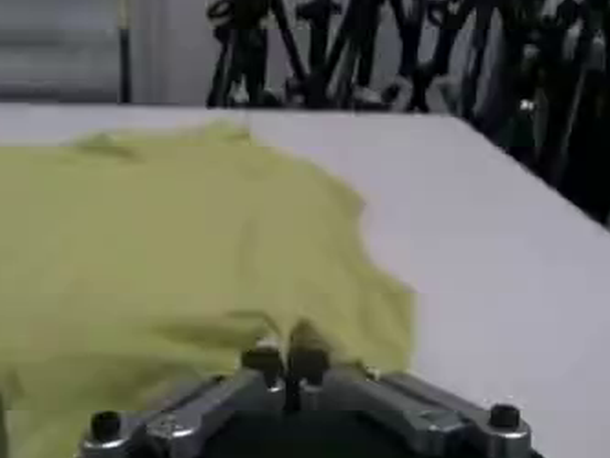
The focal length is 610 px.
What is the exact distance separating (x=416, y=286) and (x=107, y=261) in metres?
0.213

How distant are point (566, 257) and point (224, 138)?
1.186ft

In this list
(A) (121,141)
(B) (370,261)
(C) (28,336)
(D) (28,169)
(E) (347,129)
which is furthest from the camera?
(E) (347,129)

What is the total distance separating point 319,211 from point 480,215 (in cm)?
14.6

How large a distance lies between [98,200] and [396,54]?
1.189m

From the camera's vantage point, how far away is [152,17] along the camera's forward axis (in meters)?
1.601

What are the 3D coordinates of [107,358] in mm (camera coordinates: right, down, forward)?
(-102, 66, 307)

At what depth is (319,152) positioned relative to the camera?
25.83 inches

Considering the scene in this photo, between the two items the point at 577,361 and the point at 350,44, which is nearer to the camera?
the point at 577,361

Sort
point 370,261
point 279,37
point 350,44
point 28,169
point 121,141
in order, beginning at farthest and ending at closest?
point 279,37, point 350,44, point 121,141, point 28,169, point 370,261

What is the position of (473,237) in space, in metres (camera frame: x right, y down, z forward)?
(0.136, 0.007, 0.502)

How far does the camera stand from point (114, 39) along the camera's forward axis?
54.04 inches

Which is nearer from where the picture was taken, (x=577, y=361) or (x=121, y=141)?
(x=577, y=361)

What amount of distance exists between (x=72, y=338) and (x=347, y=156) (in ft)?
1.287

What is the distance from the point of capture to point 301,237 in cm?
46.4

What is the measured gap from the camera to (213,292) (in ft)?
1.250

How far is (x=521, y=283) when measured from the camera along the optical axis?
440 mm

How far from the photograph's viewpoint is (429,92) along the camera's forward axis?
1588 millimetres

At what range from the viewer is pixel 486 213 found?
548 mm

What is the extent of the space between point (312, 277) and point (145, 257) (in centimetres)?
11.6

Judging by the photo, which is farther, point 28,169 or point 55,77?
point 55,77

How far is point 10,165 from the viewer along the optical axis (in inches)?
21.34

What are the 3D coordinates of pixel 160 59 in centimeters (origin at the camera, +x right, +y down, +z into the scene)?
(-40.7, -47.4, 167.9)
